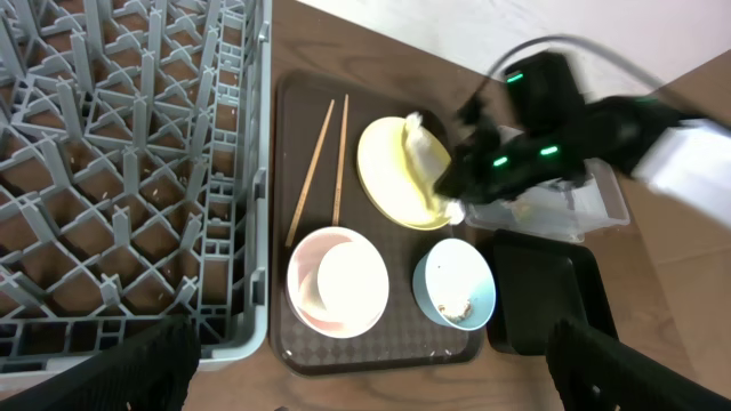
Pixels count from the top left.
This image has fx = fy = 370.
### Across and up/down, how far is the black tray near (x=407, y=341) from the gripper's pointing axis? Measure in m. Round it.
0.05 meters right; 0.29 meters down.

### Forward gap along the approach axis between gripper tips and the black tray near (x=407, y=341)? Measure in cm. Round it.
27 centimeters.

